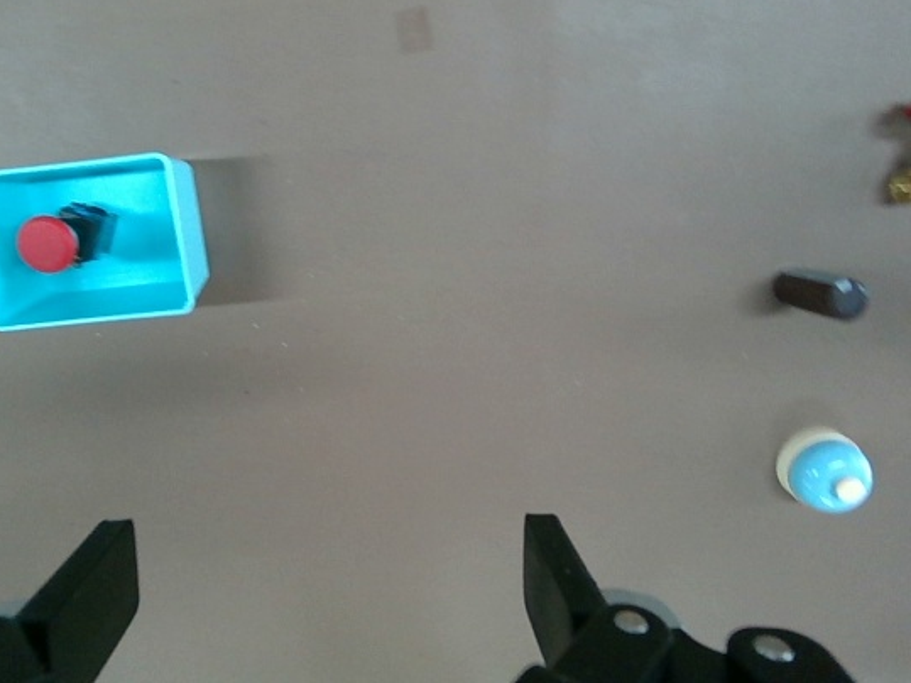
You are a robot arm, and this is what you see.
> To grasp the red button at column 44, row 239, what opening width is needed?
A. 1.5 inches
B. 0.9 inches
A.
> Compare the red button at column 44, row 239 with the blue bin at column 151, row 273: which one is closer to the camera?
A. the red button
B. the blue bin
A.
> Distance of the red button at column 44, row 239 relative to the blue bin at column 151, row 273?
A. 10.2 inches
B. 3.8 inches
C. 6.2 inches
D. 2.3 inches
B.
